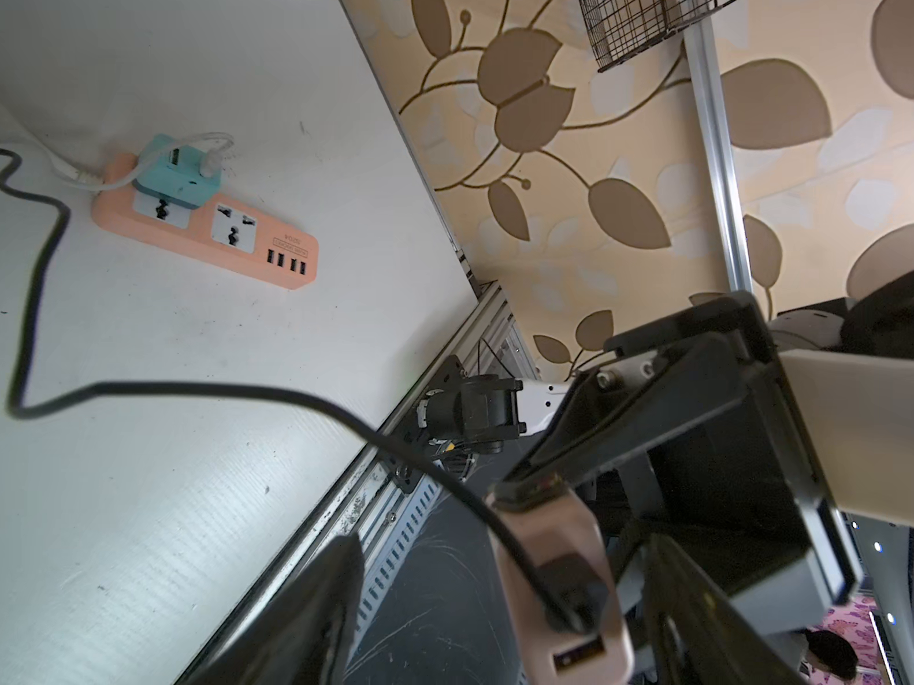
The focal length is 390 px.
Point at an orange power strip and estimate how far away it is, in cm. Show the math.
Pixel: (225, 233)
Opposite edges: (198, 258), (219, 192)
Size in the image = sqrt((219 - 198)^2 + (258 - 192)^2) = 69 px
Real size ≈ 5.6 cm
Distance from the camera = focal length * real size / size in the image = 390 * 5.6 / 69 = 31.7 cm
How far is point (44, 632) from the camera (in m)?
0.236
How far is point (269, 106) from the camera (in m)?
0.412
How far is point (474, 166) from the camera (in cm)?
66.2
